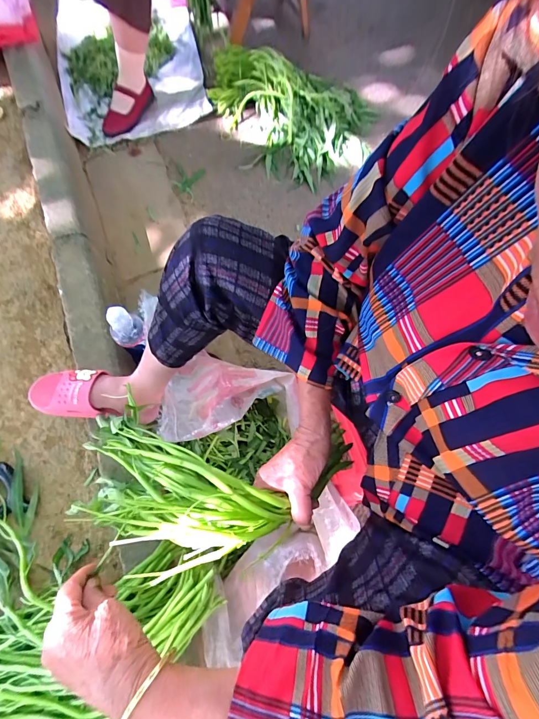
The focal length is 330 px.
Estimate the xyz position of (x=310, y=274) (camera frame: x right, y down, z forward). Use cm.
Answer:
(4.4, -9.1, 36.4)

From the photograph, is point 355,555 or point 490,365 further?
point 355,555

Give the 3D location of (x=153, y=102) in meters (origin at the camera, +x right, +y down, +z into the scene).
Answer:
(-0.398, -0.879, 1.155)

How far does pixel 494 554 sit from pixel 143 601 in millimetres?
530

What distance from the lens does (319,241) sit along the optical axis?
0.344m

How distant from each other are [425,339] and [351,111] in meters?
1.175

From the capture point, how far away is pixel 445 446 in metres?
0.243

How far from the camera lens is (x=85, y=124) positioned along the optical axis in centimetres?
107.6

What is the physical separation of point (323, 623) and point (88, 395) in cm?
52.6

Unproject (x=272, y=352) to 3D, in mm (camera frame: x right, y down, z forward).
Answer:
(3, -8, 389)

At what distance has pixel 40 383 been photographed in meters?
0.631

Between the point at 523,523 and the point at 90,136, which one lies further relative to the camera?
the point at 90,136

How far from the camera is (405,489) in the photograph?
0.306 meters

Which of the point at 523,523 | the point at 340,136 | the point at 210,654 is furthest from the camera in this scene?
the point at 340,136

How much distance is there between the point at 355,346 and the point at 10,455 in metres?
0.727

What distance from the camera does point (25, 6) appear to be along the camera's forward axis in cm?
100.9

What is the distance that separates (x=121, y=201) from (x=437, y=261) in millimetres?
1011

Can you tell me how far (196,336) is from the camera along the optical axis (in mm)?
480

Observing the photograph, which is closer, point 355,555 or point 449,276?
point 449,276

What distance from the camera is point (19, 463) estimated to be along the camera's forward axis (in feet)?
2.164

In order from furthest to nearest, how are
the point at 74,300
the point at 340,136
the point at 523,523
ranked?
the point at 340,136 > the point at 74,300 > the point at 523,523

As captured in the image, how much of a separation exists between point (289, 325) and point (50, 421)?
604mm

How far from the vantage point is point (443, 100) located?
0.223m
